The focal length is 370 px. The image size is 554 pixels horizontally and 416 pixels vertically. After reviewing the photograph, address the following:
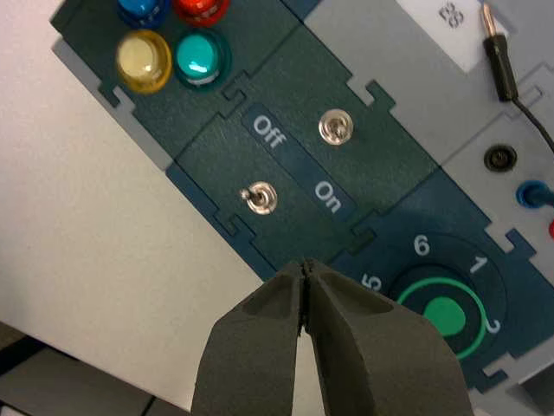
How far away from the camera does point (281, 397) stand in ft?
0.228

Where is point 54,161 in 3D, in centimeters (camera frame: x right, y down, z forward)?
(-19.8, -4.1, 32.7)

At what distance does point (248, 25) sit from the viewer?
0.625ft

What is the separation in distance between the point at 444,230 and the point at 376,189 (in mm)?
40

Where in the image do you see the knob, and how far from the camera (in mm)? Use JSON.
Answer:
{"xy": [444, 315], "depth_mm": 169}

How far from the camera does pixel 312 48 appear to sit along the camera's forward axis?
0.609 feet

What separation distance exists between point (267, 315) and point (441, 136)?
0.136m

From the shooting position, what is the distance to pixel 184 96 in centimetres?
20.3

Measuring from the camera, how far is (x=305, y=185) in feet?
0.642

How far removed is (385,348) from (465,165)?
0.135m

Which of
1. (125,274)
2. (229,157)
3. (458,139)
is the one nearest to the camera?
(458,139)

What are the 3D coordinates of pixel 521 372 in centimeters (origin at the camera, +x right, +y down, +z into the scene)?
(12.7, 8.5, 18.7)

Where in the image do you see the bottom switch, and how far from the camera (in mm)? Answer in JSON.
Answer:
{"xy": [259, 198], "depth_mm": 201}

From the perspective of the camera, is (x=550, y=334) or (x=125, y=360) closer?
(x=550, y=334)

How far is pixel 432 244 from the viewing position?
186 millimetres

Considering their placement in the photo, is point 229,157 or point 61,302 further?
point 61,302

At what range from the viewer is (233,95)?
19.7cm

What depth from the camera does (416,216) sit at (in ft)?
0.610

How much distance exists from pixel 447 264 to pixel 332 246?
58 millimetres
